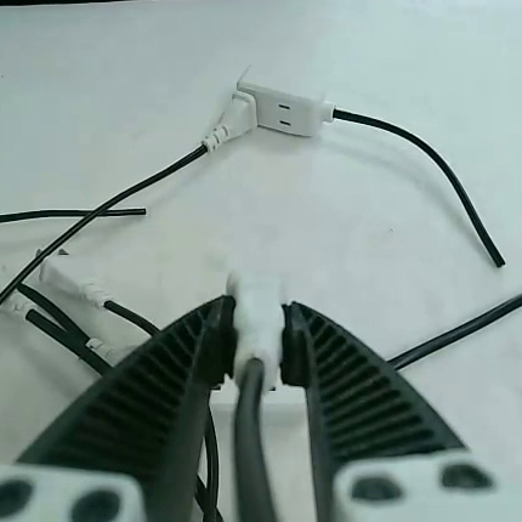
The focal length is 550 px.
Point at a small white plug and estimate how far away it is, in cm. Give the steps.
Location: (257, 316)
Edge pixels: (237, 333), (281, 330)
Apparent size = sqrt((281 - 237)^2 + (333 - 330)^2) = 44 px
Actual size: about 1.1 cm
Distance = focal length * actual size / apparent size = 550 * 1.1 / 44 = 13.8 cm
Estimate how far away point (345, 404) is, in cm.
9.6
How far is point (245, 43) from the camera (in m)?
0.36
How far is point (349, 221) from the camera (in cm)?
27.9
